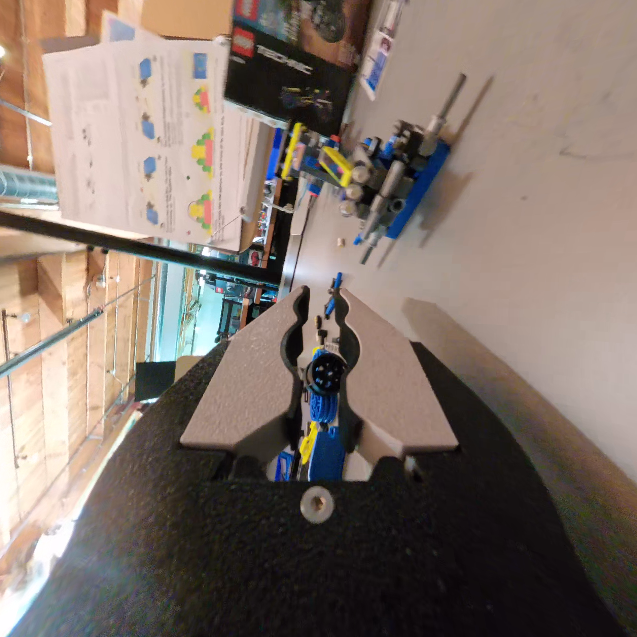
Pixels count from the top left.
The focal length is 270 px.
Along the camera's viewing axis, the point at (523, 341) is nine centimetres out.
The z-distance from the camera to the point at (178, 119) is forty-two centimetres.
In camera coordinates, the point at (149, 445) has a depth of six centimetres.
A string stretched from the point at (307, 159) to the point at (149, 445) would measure twenty-eight centimetres.
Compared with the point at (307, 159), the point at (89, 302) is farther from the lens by four hundred sixty-eight centimetres.
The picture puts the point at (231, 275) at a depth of eighty-seven centimetres.
